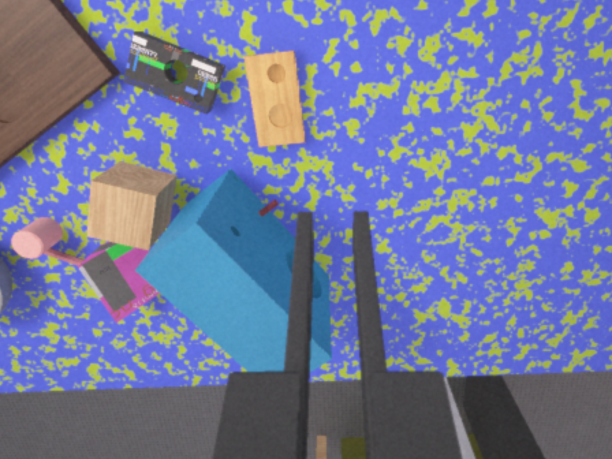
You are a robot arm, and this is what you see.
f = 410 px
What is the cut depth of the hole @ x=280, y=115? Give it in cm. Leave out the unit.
0.4
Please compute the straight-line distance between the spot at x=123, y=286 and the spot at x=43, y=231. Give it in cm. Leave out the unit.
8.3
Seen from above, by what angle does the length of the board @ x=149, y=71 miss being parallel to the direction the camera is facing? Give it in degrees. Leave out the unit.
72
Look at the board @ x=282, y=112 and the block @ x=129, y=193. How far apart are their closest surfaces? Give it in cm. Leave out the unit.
8.0
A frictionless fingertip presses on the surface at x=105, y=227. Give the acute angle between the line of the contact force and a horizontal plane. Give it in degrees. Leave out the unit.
90
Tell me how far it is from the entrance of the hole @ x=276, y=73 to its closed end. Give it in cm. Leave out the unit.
0.6
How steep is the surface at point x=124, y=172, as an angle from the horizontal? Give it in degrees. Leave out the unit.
90
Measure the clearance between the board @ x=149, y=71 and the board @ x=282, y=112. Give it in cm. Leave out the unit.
1.7
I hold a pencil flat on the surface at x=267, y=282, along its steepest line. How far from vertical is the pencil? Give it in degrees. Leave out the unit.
1
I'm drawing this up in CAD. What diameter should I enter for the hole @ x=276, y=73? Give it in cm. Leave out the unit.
1.5
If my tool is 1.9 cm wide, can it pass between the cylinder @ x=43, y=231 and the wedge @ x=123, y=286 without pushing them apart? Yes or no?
yes
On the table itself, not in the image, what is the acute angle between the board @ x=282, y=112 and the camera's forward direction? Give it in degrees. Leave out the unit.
10
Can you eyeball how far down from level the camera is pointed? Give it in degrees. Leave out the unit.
63
